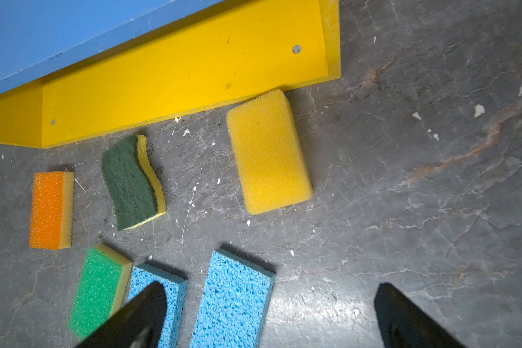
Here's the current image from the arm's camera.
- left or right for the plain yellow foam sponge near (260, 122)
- Left
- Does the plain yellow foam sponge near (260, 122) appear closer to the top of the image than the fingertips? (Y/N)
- Y
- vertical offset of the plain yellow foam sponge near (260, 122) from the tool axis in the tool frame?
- 23 millimeters up
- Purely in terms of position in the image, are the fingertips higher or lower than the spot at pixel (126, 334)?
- Higher
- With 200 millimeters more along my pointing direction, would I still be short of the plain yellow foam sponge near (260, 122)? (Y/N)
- N
